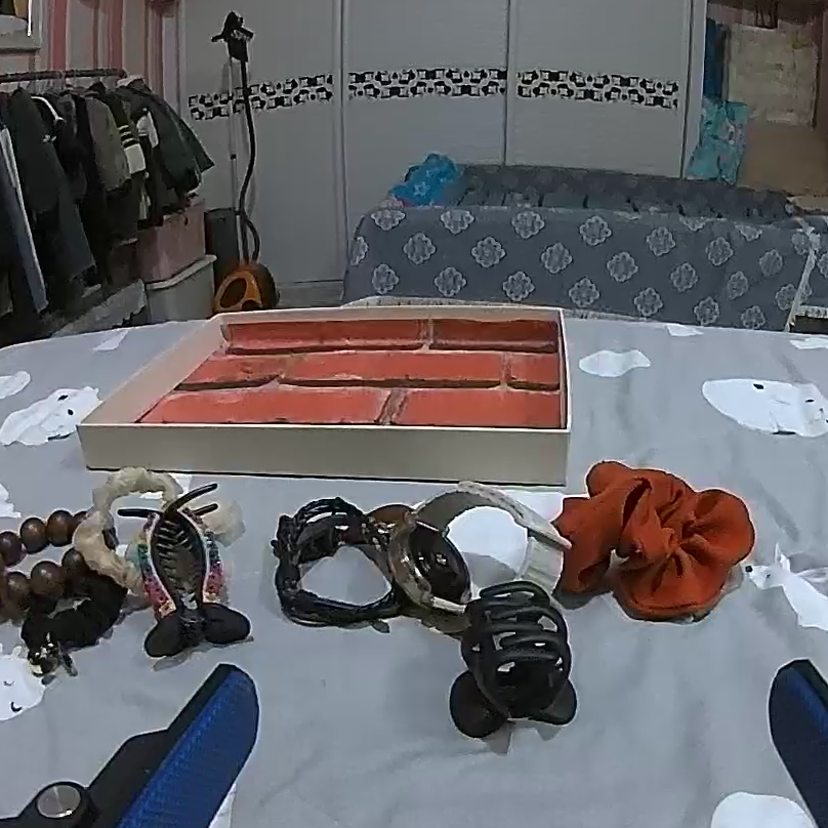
**Question:** If I poke the left side of the orange scrunchie, as seen in the image, does it move closer to the watch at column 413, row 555?
**Answer:** no

**Question:** If the watch were nudged slightly to the right in the image, would the gap between it and the orange scrunchie in the photo shrink?
**Answer:** yes

